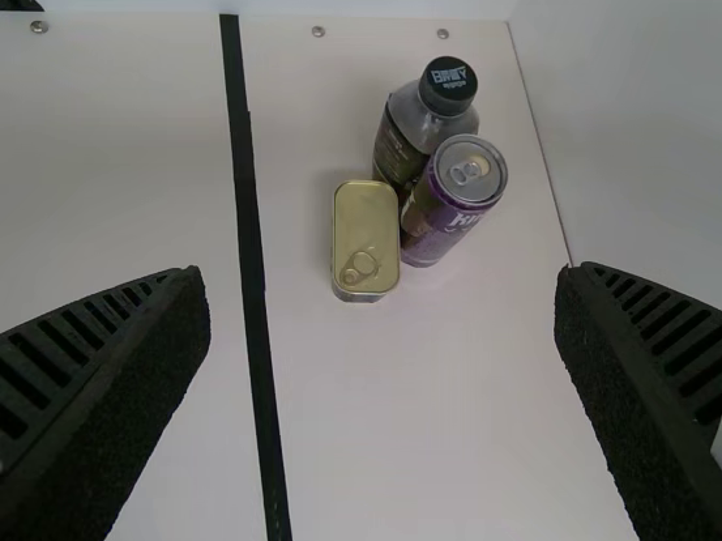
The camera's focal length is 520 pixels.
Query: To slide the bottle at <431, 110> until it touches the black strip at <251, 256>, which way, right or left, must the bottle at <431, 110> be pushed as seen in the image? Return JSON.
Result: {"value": "left"}
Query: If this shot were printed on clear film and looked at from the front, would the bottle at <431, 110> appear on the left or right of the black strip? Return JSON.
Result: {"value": "right"}
